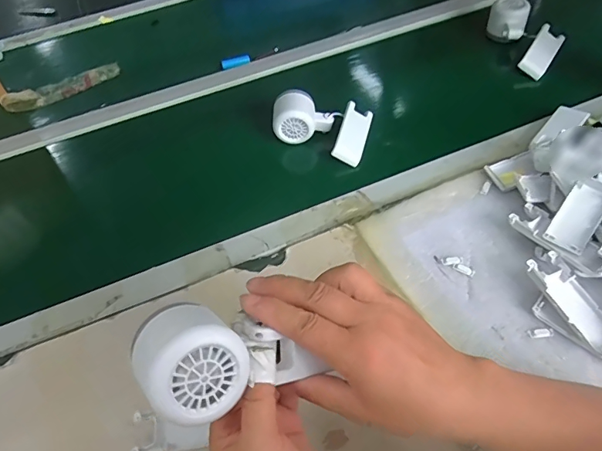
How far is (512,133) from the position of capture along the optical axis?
0.60 meters

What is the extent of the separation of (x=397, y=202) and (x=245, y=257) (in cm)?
19.3

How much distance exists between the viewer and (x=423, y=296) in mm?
470

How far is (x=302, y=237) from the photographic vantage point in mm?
531

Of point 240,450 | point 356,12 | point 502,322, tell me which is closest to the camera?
point 240,450

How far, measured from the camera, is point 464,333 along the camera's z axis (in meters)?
0.44

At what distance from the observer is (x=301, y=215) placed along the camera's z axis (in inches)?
21.67

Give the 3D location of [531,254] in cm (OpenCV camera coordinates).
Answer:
(24.8, 3.1, 48.0)

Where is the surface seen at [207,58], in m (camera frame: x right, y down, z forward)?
(-0.196, -0.353, 0.942)

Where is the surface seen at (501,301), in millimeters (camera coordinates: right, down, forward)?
(205, 78, 457)

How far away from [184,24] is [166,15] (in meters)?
0.04

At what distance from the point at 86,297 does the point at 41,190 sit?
1.709 ft

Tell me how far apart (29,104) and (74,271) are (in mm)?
414

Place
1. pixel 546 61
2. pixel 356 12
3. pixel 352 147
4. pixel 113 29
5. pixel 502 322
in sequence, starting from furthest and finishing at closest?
pixel 356 12 > pixel 113 29 > pixel 546 61 > pixel 352 147 > pixel 502 322

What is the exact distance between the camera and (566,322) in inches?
16.67

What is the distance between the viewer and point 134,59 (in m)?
0.90

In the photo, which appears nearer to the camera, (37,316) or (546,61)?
(37,316)

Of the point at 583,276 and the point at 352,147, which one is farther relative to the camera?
the point at 352,147

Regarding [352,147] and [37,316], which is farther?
[352,147]

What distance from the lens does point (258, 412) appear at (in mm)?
255

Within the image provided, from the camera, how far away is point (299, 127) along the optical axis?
2.002 feet

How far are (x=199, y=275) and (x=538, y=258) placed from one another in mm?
371

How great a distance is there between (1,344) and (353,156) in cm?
46.4
